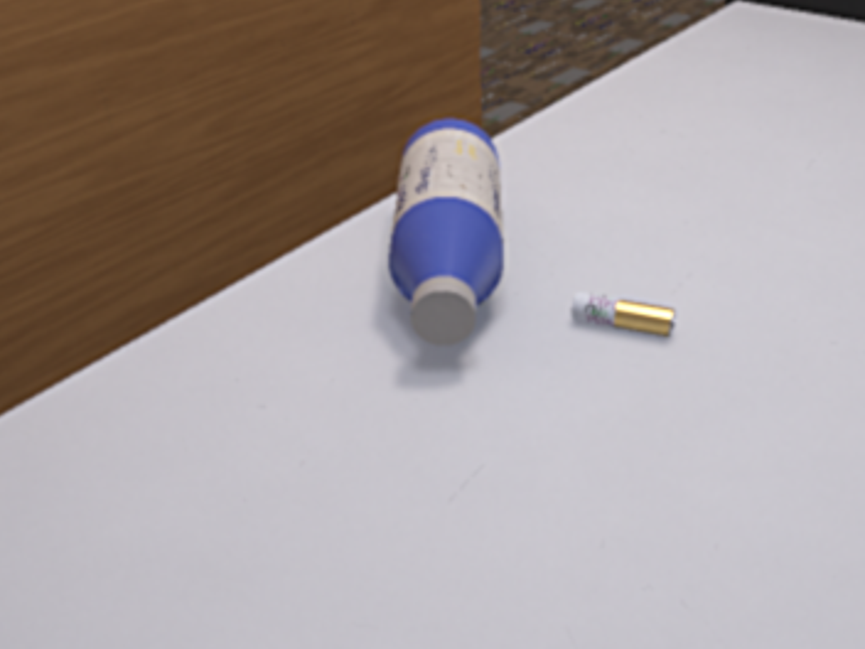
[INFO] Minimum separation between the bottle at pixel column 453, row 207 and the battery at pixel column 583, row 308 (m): 0.038
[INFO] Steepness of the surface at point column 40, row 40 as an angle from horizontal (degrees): 90
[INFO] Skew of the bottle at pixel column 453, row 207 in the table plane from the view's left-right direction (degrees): 88
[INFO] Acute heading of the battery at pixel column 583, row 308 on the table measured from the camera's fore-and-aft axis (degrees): 66
